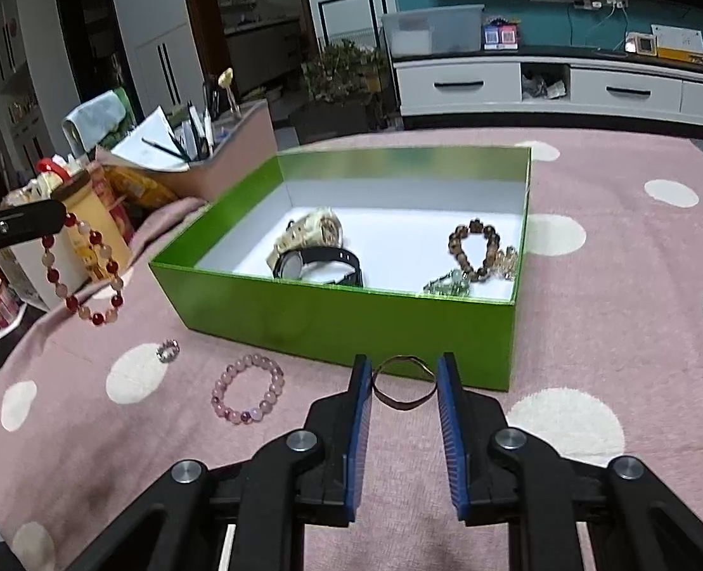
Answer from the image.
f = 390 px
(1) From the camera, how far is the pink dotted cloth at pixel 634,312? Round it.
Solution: Estimated at 23 centimeters.
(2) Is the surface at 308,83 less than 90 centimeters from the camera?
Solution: No
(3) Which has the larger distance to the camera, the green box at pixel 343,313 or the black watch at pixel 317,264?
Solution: The black watch is further away.
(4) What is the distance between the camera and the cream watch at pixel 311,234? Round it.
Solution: 33 centimeters.
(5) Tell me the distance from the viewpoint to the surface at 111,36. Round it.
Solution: 292 centimeters.
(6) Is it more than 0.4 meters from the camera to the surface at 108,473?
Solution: No
